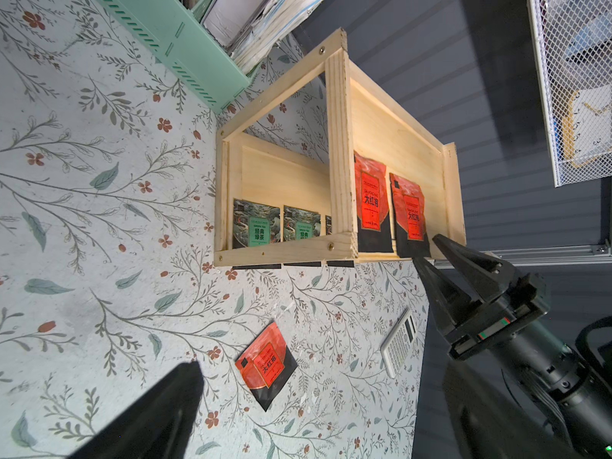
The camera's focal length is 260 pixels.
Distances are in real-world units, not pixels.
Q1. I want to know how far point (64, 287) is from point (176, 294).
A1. ~9.8 cm

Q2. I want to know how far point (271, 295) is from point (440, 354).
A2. ~63.8 cm

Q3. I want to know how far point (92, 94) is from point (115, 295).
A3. ~20.3 cm

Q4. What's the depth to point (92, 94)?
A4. ~28.8 cm

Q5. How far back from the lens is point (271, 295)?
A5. ~41.1 cm

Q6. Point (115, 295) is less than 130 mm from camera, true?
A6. Nope

